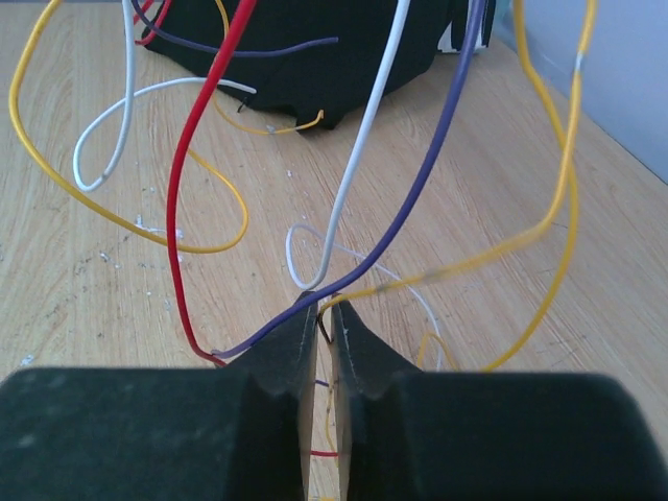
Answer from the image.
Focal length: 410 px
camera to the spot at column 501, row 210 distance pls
37.8 cm.
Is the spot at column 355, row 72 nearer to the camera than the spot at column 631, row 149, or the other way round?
The spot at column 355, row 72.
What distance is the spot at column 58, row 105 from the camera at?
38.6 cm.
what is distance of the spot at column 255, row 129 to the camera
40.2 cm.
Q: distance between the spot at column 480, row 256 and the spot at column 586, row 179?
18.2 cm.
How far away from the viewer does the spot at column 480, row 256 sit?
34.0 cm.
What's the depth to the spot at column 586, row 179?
42.3 cm.
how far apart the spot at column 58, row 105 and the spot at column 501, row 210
42.9 cm.
